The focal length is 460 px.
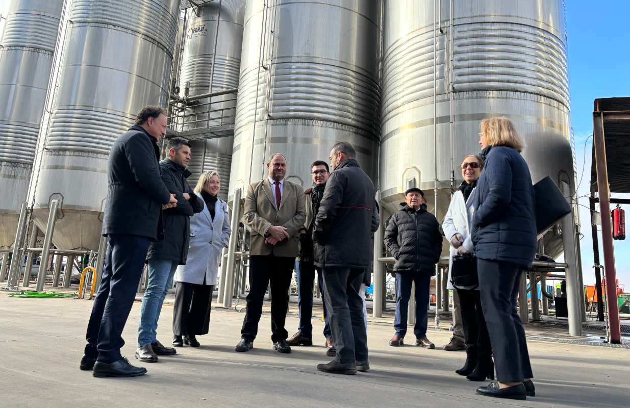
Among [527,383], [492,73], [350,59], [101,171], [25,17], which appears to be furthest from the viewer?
[25,17]

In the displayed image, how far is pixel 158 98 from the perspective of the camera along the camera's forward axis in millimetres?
14086

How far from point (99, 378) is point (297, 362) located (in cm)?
144

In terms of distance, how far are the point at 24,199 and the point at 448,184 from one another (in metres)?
15.2

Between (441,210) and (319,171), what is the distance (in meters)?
3.90

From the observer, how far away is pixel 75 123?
1266cm

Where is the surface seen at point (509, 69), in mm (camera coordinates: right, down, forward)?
(3278, -2276, 7801)

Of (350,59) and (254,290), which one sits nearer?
(254,290)

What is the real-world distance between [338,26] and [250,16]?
8.59ft

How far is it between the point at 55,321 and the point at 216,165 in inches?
426

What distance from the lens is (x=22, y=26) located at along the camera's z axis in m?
17.2

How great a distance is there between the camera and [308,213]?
4719 mm

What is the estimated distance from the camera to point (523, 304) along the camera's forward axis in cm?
855

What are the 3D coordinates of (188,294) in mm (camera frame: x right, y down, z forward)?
(-1195, 855, 4367)

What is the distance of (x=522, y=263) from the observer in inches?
107

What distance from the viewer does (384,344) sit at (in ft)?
16.4

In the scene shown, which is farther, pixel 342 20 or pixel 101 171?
pixel 101 171

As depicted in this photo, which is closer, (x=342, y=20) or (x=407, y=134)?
(x=407, y=134)

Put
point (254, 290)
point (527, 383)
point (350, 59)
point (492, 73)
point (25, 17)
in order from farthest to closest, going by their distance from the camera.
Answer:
point (25, 17), point (350, 59), point (492, 73), point (254, 290), point (527, 383)

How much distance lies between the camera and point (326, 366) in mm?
3164

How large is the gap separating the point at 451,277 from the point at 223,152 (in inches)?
532

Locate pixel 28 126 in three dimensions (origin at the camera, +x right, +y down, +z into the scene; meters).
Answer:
(-10.22, -2.76, 16.52)

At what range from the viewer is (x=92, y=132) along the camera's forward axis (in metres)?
12.7
